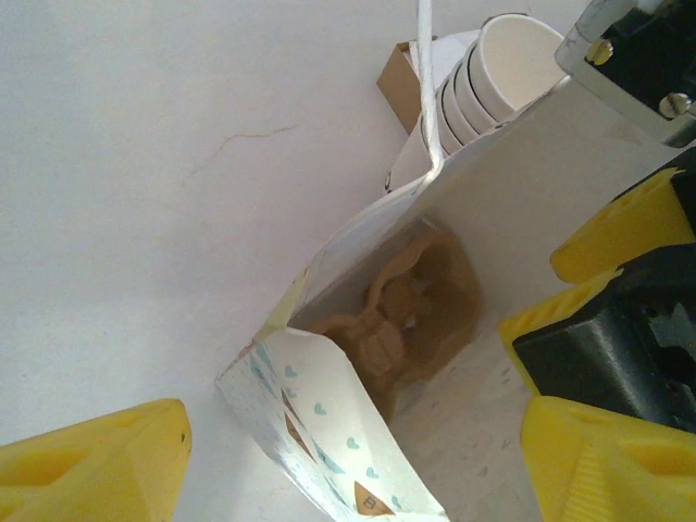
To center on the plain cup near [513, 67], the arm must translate right.
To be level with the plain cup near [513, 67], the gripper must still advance 22 cm.
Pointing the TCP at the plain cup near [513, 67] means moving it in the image up.
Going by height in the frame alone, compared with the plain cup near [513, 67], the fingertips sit lower.
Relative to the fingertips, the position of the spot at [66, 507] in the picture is lower.
